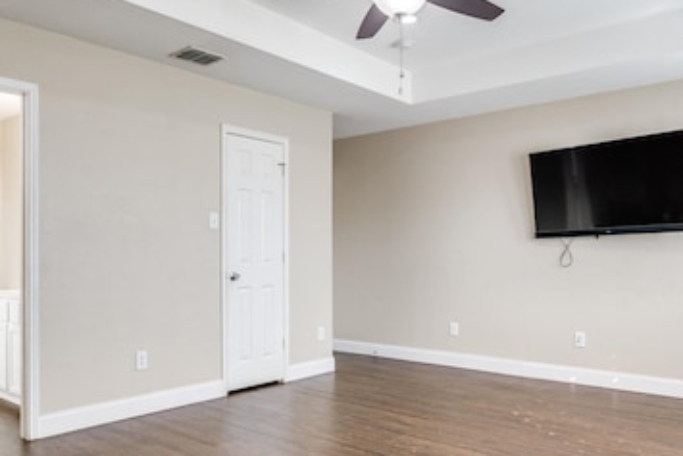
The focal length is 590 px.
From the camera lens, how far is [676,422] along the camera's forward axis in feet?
13.0

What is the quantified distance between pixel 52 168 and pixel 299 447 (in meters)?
2.31

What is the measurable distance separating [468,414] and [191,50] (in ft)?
10.4

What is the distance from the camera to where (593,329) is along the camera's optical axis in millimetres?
5123

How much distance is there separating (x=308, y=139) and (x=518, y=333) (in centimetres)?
270

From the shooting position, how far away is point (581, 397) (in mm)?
4661

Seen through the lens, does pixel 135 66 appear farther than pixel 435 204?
No

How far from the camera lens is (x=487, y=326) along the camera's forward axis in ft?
18.9

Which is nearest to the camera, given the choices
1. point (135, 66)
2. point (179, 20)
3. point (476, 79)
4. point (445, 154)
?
point (179, 20)

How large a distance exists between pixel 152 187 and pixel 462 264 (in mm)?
3193

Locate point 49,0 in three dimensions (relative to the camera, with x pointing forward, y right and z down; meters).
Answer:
(3.22, -1.60, -1.23)

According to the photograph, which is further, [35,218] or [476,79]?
[476,79]

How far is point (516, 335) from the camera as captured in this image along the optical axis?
18.3ft

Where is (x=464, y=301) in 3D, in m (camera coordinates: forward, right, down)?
(5.92, 1.23, 0.75)

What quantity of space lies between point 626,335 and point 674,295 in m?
0.50

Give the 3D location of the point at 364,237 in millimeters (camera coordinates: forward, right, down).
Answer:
(6813, 260, 126)

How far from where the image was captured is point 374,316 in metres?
6.68

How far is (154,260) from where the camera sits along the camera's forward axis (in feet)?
13.8

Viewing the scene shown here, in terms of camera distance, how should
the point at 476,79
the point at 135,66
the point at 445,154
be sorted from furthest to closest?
the point at 445,154
the point at 476,79
the point at 135,66

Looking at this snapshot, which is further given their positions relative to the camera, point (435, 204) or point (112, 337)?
point (435, 204)

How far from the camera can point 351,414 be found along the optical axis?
4.14 meters

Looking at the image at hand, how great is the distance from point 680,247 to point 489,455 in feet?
8.54

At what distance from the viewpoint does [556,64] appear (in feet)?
15.3
